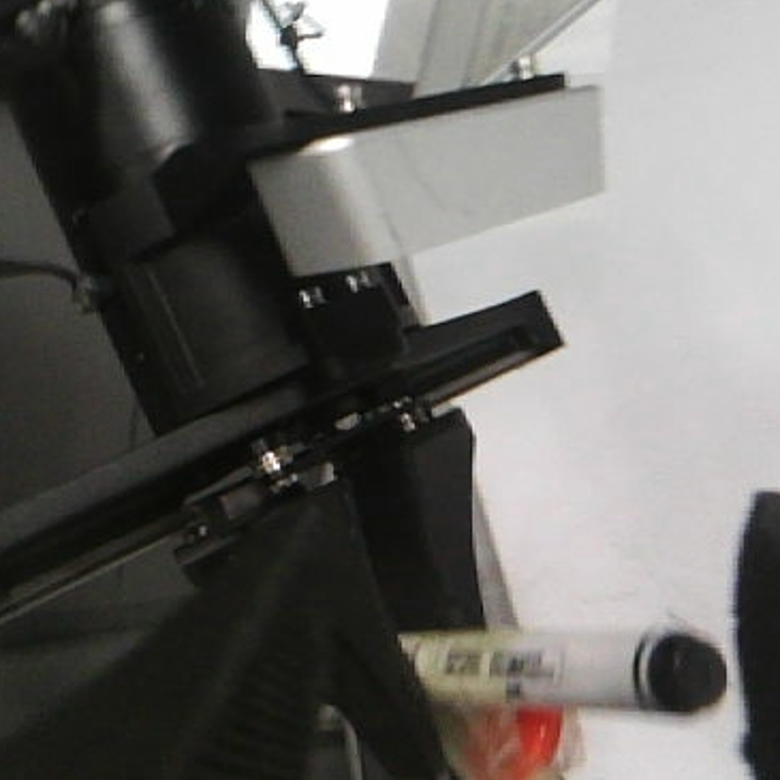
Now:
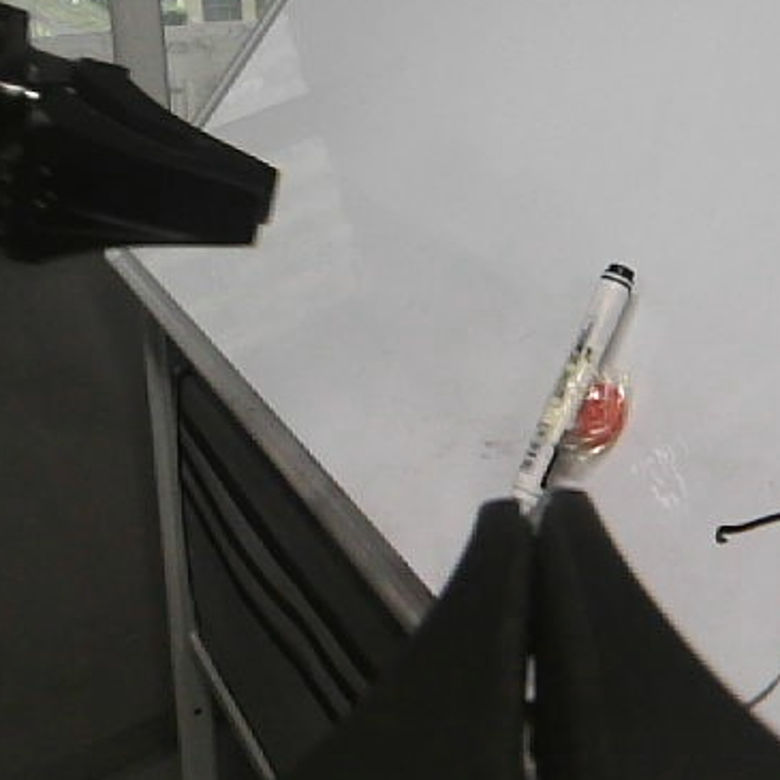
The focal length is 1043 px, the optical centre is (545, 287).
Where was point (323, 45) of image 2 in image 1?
[651, 46]
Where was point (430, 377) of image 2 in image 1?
[636, 497]
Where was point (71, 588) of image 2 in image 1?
hidden
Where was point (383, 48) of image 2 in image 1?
[715, 80]
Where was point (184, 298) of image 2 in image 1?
[421, 259]
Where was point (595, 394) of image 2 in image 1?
out of view
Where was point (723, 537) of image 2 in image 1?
out of view
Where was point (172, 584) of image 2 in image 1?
hidden
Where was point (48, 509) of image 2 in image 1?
hidden
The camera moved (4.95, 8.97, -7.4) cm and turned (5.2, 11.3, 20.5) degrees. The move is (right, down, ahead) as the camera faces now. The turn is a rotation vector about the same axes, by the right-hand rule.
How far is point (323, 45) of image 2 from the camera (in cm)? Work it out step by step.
Same point in image 1: (651, 46)
Lens distortion: small
Corrected for the turn = (651, 46) rotated by (-5.2, -11.3, -20.5) degrees = (375, 156)
Parallax in y = 156 - 45 = 111 px
Pixels from centre = 156 - 287 = -131 px
Depth = (focal length * move down - pixels from centre * move ahead) / parallax = (1043 * 8.97 - (-131) * (-7.4)) / 111 = (9355.71 - 969.4) / 111 = 8386.31 / 111 = 75.6 cm
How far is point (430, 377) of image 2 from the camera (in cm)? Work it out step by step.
Same point in image 1: (636, 497)
Lens distortion: small
Corrected for the turn = (636, 497) rotated by (-5.2, -11.3, -20.5) degrees = (520, 585)
Parallax in y = 585 - 377 = 208 px
Pixels from centre = 585 - 287 = 298 px
Depth = (focal length * move down - pixels from centre * move ahead) / parallax = (1043 * 8.97 - 298 * (-7.4)) / 208 = (9355.71 - (-2205.2)) / 208 = 11560.91 / 208 = 55.6 cm
